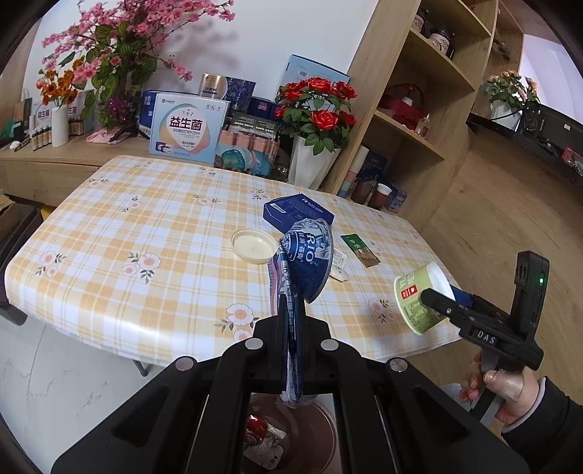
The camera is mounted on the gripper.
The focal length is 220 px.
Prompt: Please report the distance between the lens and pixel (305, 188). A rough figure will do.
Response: The depth is 32in.

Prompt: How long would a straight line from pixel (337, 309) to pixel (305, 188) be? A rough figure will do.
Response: My estimate is 21in.

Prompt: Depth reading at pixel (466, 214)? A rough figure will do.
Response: The camera is 29in from pixel (466, 214).

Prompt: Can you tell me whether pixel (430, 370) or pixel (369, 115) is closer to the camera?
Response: Pixel (369, 115) sits closer.

